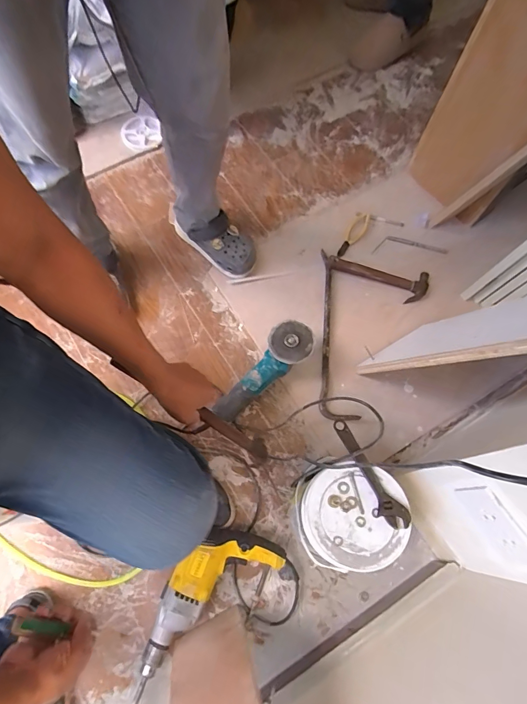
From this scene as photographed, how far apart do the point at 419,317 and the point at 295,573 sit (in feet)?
2.210

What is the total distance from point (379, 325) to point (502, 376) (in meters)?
0.313

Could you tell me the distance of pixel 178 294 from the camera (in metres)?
0.984

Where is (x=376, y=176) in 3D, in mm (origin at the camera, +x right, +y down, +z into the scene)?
(309, -480, 1156)

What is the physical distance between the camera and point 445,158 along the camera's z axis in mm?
1210

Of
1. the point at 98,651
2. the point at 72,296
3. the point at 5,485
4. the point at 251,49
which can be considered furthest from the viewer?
the point at 251,49

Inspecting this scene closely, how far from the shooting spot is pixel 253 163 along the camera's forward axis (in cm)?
114.1

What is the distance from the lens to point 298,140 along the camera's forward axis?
1208 mm

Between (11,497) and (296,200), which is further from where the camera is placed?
(296,200)

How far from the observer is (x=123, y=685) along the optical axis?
25.02 inches

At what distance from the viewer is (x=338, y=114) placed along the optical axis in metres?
1.308

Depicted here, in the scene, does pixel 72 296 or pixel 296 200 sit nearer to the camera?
pixel 72 296

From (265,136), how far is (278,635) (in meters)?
1.295

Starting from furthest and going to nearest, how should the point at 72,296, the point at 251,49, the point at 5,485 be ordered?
1. the point at 251,49
2. the point at 72,296
3. the point at 5,485

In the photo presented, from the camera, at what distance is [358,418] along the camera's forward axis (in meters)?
0.854

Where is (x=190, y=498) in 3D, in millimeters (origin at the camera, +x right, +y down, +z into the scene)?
(-71, 142, 347)

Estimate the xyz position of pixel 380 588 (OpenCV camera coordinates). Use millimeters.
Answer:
(236, 483, 742)

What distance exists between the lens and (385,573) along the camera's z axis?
746 mm

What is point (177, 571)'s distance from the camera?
66.2 centimetres

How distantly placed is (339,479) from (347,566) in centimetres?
13.4

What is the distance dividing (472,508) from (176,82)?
0.760 m

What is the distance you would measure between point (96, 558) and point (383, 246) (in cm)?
100.5

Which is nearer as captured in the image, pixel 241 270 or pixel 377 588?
pixel 377 588
